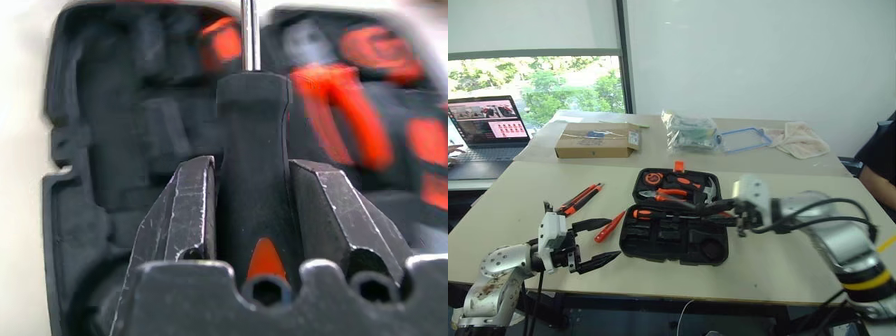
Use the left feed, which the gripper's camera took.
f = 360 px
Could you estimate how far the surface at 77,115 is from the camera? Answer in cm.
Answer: Somewhere near 20.1 centimetres.
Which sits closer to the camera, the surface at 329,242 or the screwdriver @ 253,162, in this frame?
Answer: The surface at 329,242 is nearer.
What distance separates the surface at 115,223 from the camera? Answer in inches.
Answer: Somewhere near 7.2 inches.
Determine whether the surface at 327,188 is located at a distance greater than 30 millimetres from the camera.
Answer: Yes.
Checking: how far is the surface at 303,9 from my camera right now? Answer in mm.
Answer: The depth is 294 millimetres.
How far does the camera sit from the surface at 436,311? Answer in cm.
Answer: About 4.4 centimetres.
